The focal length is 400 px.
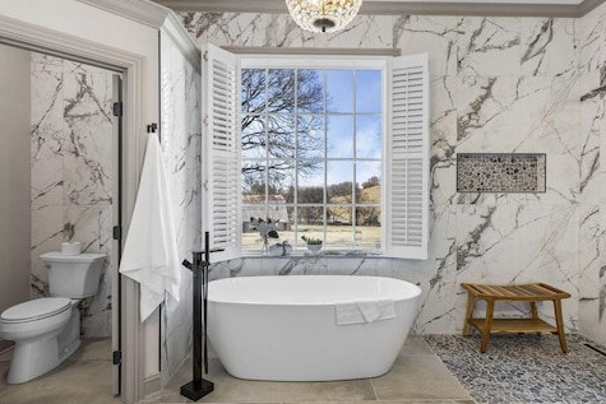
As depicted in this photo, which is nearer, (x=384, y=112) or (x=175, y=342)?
(x=175, y=342)

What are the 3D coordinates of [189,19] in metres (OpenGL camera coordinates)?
(-0.98, 1.58, -3.46)

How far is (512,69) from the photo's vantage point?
3.45 metres

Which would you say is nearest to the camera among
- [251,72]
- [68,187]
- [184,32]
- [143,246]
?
[143,246]

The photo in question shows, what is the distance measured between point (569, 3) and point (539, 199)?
1.70 metres

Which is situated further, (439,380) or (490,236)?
(490,236)

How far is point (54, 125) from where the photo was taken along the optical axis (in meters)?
3.38

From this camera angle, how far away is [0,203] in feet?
10.1

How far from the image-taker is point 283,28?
3462mm

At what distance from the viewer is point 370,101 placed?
400 cm

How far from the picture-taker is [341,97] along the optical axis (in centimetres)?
398

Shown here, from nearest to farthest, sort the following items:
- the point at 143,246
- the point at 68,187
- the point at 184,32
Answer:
the point at 143,246, the point at 184,32, the point at 68,187

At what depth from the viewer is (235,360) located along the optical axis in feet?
8.80

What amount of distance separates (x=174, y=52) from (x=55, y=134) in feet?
4.59

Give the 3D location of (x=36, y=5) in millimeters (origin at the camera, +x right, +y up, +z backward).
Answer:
(-1321, 975, -2004)

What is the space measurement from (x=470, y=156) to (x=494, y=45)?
3.25ft

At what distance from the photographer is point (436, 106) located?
11.4 ft

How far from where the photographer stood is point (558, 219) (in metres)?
3.46

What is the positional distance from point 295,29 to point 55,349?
10.2ft

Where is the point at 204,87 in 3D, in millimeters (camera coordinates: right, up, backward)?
(-768, 902, -3150)

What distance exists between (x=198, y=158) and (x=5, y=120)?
1450 millimetres

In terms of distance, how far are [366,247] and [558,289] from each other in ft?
5.42

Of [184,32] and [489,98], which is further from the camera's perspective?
[489,98]
